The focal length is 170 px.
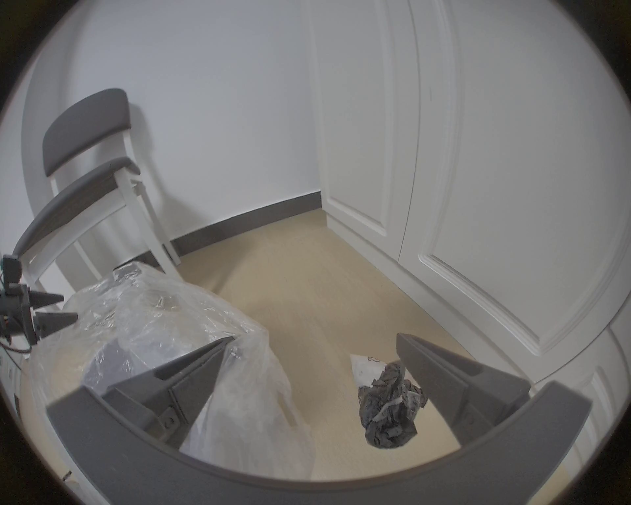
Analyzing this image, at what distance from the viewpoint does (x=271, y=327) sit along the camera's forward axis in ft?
1.275

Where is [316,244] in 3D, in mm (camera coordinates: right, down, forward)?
(1, -30, 640)

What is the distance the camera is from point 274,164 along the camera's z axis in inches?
27.41

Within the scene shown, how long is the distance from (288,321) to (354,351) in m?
0.170

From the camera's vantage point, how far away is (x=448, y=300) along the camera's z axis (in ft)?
0.936

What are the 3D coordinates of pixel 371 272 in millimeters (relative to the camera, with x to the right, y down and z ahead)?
(167, 58, 502)

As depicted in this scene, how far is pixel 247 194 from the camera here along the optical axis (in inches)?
27.88

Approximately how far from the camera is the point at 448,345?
29.5cm

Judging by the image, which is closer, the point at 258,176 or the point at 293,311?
the point at 293,311

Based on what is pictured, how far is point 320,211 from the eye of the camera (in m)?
0.872

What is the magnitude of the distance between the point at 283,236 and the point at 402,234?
49.1cm

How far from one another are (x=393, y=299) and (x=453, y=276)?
178 millimetres

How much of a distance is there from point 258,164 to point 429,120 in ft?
2.155

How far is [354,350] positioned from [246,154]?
77.8 centimetres

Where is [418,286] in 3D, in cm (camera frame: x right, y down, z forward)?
(24.5, 8.0, 37.1)

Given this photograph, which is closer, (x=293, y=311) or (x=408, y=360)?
(x=408, y=360)

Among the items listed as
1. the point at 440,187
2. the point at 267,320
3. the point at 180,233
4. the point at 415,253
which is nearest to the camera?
the point at 440,187

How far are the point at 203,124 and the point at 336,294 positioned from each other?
2.550ft

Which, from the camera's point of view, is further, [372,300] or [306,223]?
[306,223]

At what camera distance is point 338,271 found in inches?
20.51

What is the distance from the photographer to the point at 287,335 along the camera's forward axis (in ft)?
1.216

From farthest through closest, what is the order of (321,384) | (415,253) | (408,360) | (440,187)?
(415,253) → (321,384) → (440,187) → (408,360)

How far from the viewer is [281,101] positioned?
56.3cm
